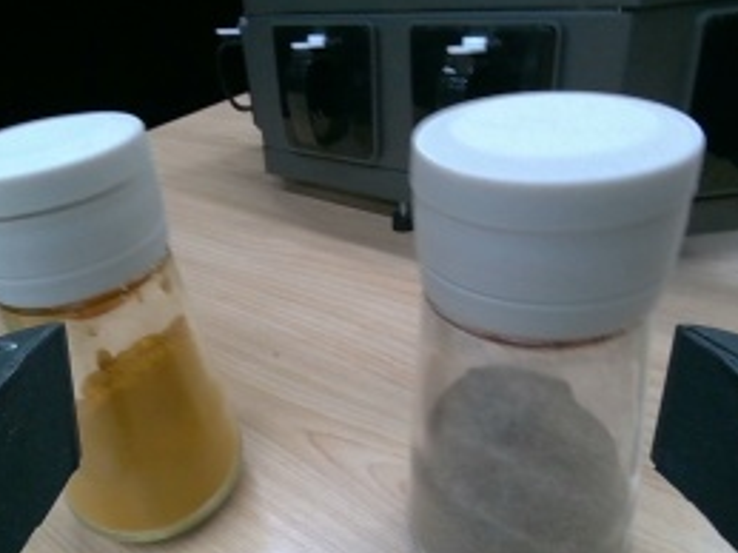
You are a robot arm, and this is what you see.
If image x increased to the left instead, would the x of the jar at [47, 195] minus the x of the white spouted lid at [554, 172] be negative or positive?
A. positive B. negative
A. positive
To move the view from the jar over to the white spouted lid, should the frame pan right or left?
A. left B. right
B. right
